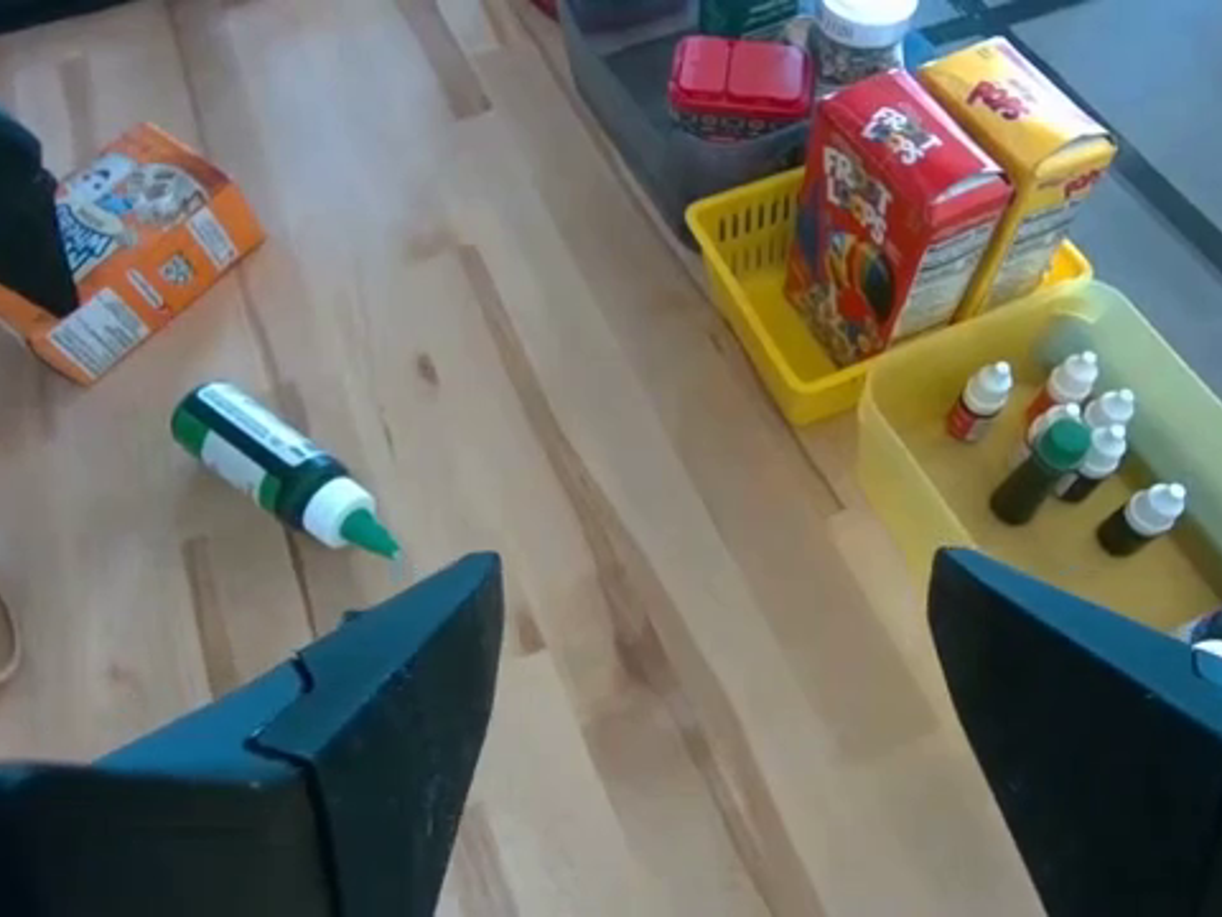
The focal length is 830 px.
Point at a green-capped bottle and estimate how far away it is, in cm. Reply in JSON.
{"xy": [230, 431], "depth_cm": 35.1}
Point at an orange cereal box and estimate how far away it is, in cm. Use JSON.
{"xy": [156, 217], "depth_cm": 39.7}
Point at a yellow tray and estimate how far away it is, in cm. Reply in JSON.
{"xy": [744, 220], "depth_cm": 39.6}
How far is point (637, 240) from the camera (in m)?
0.448
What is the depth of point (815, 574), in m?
0.358
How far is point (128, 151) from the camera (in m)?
0.415
